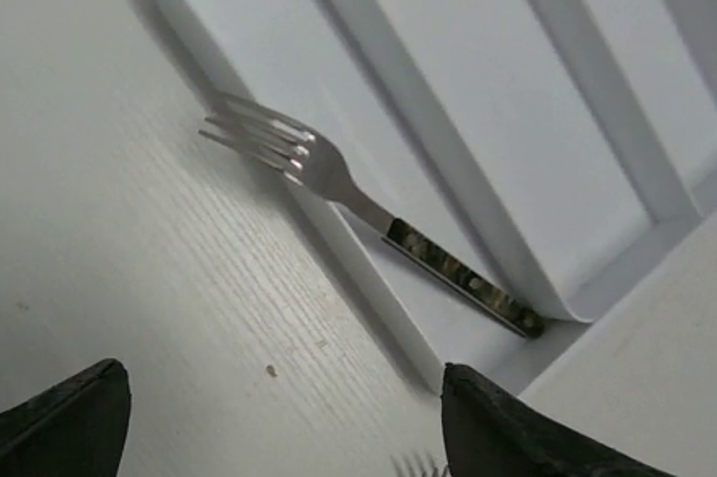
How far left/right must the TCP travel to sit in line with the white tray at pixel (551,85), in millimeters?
141 millimeters right.
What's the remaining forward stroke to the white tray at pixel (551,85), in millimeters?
238 millimeters.
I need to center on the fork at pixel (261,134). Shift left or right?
Left.
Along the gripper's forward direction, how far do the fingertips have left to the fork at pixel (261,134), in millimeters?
151 millimeters.
